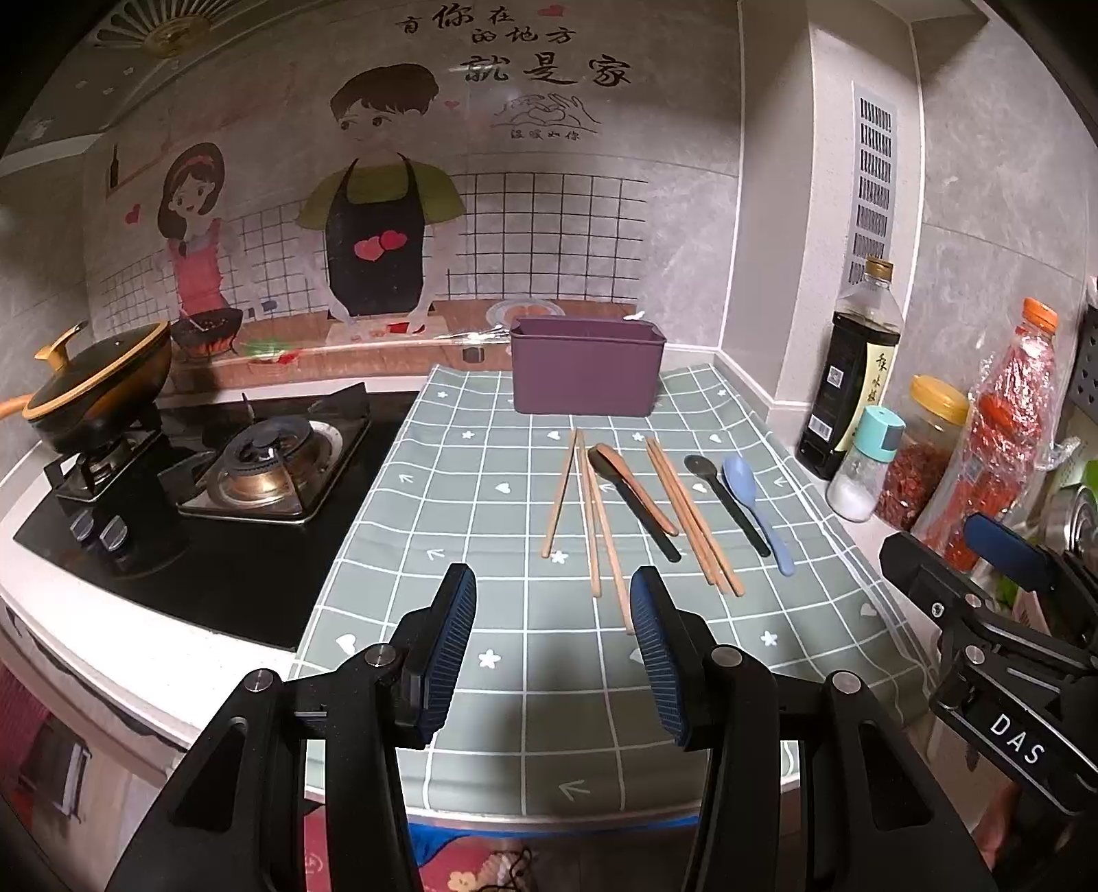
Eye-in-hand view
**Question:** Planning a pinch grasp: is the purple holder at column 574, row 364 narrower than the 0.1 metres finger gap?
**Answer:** no

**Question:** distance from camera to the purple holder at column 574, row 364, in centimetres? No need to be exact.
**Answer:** 50 centimetres.

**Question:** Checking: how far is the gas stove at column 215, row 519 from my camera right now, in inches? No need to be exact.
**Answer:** 13 inches from the camera.

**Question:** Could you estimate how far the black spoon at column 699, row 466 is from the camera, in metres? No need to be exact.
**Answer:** About 0.45 metres from the camera.

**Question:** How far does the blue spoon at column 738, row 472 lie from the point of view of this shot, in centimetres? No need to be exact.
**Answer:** Around 41 centimetres.

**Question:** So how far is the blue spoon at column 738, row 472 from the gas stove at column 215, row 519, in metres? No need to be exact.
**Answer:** ~0.55 metres

